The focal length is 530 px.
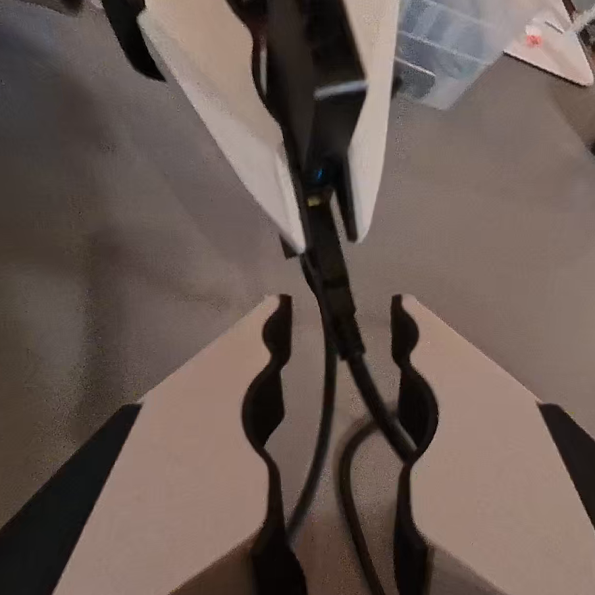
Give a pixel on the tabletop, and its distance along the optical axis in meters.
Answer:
(498, 261), 0.375 meters

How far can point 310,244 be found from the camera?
137 millimetres

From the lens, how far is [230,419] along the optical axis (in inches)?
3.59

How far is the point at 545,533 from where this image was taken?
6.6 centimetres

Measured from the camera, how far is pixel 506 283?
366mm

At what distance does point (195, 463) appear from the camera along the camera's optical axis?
0.083 meters

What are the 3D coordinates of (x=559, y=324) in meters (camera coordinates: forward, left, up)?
(0.366, -0.190, -0.022)

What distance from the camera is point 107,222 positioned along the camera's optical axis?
0.913 ft

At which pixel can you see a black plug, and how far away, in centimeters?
(336, 261), 14.1 centimeters

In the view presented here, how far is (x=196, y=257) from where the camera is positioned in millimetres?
287

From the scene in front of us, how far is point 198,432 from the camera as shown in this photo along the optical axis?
0.089 m

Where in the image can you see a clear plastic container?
(456, 15)
